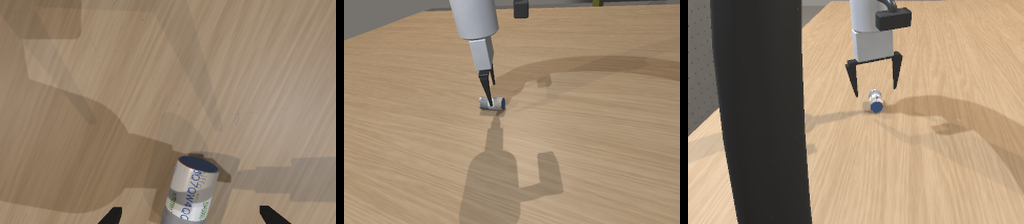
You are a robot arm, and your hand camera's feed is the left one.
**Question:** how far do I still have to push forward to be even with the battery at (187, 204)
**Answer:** 0.3 inches.

